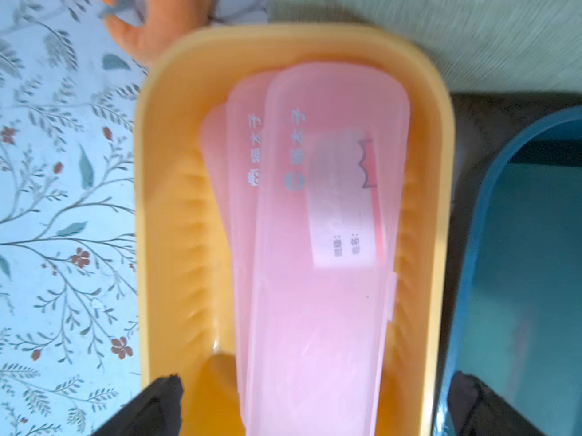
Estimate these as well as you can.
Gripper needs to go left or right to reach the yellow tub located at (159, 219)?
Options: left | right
left
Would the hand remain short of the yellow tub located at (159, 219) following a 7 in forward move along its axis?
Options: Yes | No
No
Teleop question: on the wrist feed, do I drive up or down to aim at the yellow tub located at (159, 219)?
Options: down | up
up
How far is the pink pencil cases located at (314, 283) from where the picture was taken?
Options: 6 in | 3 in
6 in
